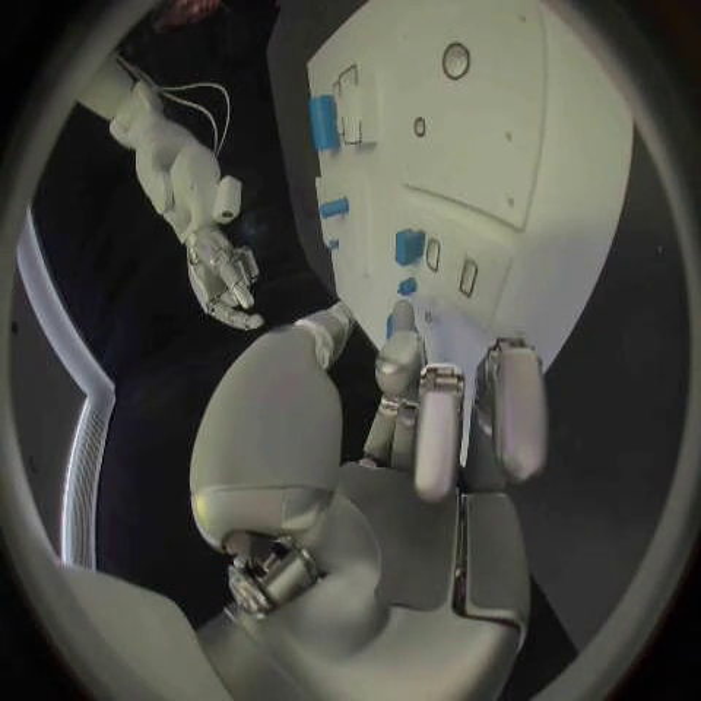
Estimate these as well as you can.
(1) I'd like the distance from the camera to the spot at (454, 339). Use millimeters. Roughly is fine. Return JSON.
Solution: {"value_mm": 177}
(2) I'd like the distance from the camera to the spot at (402, 254). Use millimeters. Roughly is fine. Return JSON.
Solution: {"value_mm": 160}
(3) I'd like the distance from the camera to the spot at (513, 320). Use millimeters. Roughly is fine. Return JSON.
Solution: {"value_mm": 115}
(4) I'd like the distance from the camera to the spot at (437, 336). Use millimeters. Roughly is fine. Return JSON.
Solution: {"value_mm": 199}
